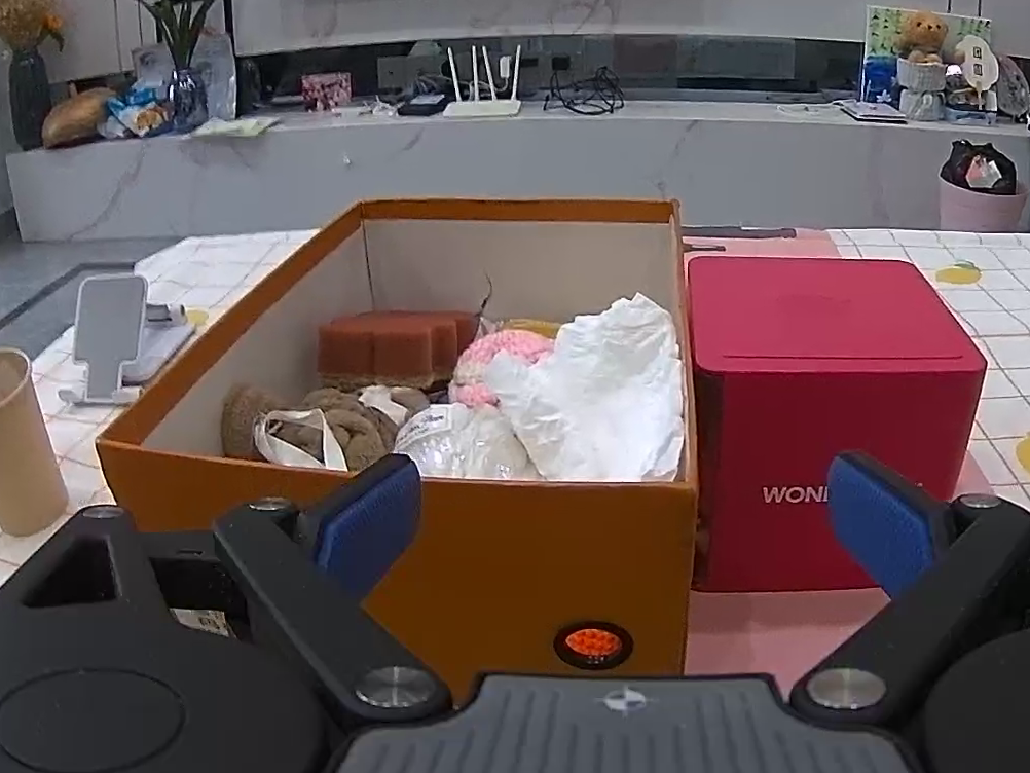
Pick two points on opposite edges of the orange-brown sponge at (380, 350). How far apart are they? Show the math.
Physical size ≈ 7.8 cm
Edge pixels: (317, 350), (464, 350)
Size in the image = 464 − 317 = 147 px
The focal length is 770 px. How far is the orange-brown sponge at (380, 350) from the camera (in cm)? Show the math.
Depth = focal length × physical size ÷ size in the image = 770 × 7.8 ÷ 147 = 40.9 cm
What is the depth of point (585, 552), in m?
0.211
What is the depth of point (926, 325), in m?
0.299
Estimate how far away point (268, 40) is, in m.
1.958
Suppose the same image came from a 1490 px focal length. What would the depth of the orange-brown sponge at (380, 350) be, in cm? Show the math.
Depth = focal length × physical size ÷ size in the image = 1490 × 7.8 ÷ 147 = 79.1 cm
